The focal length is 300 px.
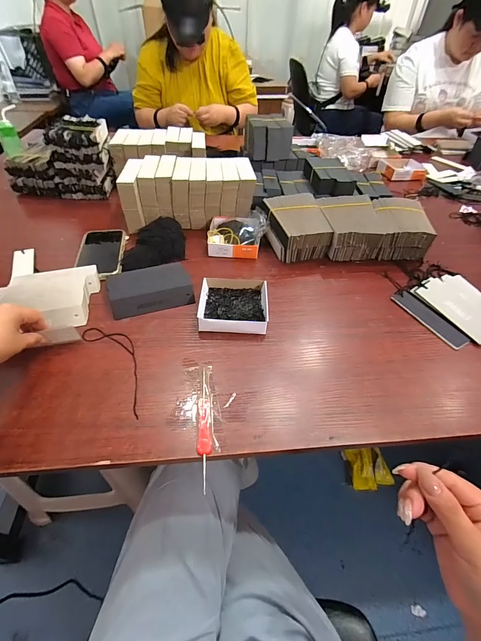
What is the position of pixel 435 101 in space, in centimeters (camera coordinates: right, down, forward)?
(90.9, -101.9, 138.3)

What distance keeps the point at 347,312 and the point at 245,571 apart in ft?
1.319

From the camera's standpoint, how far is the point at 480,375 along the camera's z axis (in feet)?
1.367

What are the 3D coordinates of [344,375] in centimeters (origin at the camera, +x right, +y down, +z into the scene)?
(14.1, 7.5, 40.5)

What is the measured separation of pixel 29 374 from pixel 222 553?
0.349 meters

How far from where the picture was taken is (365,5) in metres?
1.746

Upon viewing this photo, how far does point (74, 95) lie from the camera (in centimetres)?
194.2

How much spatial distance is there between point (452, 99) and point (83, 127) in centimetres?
160.8

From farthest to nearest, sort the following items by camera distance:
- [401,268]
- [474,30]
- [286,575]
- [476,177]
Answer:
1. [474,30]
2. [476,177]
3. [401,268]
4. [286,575]

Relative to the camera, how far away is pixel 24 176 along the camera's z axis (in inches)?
27.59

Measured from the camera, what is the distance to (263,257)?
0.596 meters

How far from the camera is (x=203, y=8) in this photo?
1.005 m

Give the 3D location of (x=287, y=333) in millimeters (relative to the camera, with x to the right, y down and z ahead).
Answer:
(72, 21, 462)

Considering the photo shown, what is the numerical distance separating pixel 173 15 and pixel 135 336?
120.6 cm

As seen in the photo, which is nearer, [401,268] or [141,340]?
[141,340]

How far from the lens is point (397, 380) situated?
0.400 m

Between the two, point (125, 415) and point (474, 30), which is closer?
point (125, 415)

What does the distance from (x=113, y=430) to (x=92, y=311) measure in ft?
0.704

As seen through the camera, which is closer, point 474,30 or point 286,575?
point 286,575

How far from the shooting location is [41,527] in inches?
34.65

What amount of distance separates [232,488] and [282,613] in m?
0.153

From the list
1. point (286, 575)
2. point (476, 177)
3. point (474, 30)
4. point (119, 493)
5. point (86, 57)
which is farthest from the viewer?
point (86, 57)

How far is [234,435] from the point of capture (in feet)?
1.120
